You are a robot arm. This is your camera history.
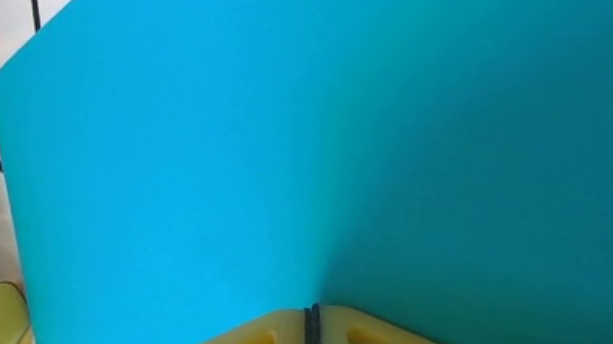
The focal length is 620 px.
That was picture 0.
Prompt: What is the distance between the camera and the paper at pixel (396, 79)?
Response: Around 7.6 centimeters.

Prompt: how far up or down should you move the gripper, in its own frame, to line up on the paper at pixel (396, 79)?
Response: Up: 4.3 centimeters.

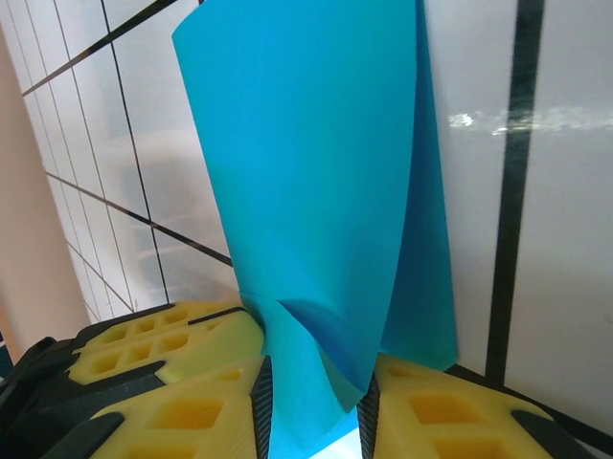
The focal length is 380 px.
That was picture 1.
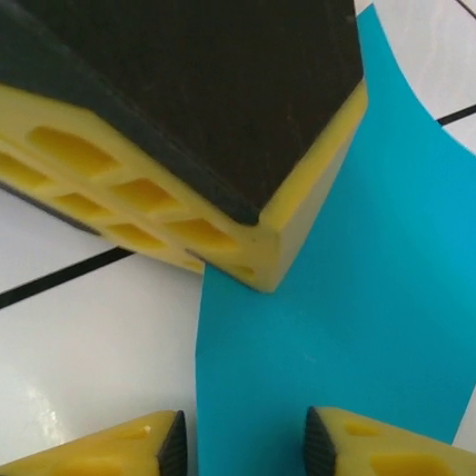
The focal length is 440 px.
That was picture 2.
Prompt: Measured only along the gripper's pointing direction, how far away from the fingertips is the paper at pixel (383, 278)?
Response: Around 4.8 centimeters.

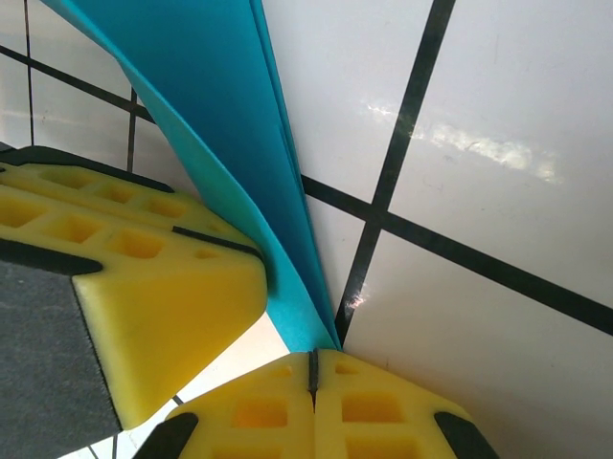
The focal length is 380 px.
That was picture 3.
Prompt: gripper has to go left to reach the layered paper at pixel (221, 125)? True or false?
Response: True.

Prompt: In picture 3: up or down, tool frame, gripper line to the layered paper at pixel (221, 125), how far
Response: Up: 5.5 centimeters.

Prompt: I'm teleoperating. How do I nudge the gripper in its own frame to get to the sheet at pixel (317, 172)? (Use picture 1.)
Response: Right: 0.1 centimeters, up: 4.2 centimeters and forward: 2.8 centimeters.

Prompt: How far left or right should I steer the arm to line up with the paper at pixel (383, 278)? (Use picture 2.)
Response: Right: 4.1 centimeters.

